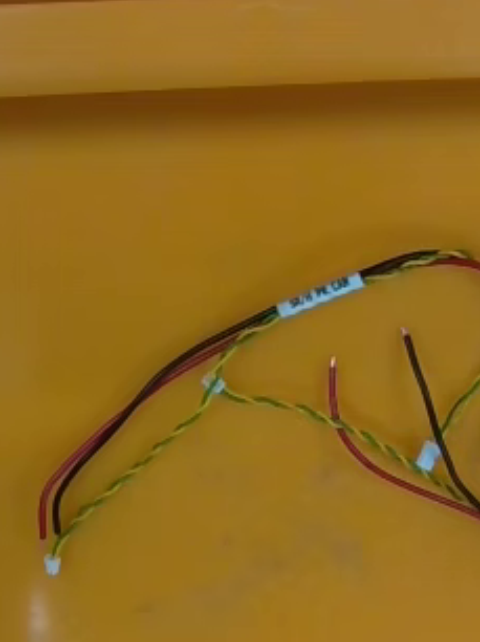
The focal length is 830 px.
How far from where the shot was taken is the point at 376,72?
14.5cm

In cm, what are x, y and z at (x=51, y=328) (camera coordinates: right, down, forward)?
(-5.1, 0.2, 23.0)

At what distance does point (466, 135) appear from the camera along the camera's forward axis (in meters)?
0.209

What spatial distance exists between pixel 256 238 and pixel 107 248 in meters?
0.039

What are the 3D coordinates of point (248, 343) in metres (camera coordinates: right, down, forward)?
(0.003, 0.006, 0.229)

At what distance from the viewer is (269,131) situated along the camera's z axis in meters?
0.211

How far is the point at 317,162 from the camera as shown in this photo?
0.697ft

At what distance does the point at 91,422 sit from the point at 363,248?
91mm

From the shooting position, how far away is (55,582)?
258 mm

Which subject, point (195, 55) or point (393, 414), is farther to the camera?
point (393, 414)

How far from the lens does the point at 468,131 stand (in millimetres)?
209

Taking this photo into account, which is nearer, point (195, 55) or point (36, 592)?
point (195, 55)

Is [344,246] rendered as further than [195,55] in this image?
Yes

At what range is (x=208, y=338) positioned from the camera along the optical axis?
0.750 ft

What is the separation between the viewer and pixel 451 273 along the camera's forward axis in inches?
8.68

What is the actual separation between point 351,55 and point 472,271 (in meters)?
0.094

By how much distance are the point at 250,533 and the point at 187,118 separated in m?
0.123
